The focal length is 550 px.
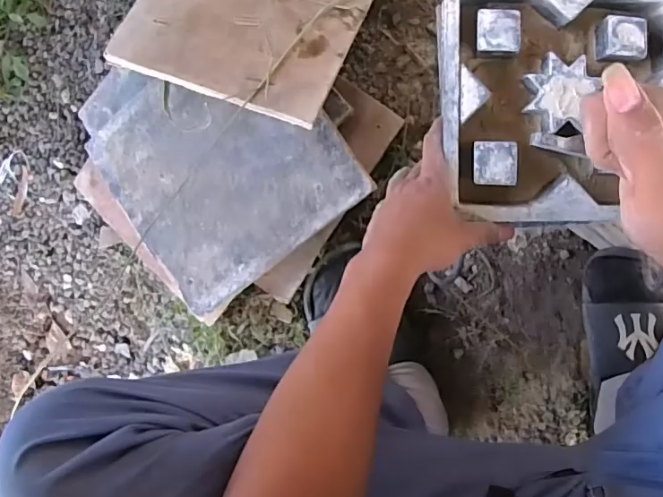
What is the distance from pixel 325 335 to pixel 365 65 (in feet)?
1.17

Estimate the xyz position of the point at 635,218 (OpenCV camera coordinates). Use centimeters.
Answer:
(14.4, -1.4, 23.6)

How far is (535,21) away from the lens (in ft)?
1.61

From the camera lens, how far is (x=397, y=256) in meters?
0.40

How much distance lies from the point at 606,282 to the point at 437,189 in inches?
10.27

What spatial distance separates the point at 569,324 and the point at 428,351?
0.17m

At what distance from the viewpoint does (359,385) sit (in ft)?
1.12

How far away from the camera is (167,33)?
52.0 centimetres

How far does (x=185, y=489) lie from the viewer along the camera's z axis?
304 millimetres

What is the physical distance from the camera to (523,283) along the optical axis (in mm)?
622

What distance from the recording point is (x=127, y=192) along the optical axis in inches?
23.51

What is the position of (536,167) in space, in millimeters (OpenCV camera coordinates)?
(201, -81, 514)

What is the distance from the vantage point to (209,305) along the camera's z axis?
1.967ft

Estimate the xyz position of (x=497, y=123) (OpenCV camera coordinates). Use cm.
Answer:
(16.0, -12.4, 51.5)

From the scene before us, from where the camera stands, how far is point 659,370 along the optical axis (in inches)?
19.00
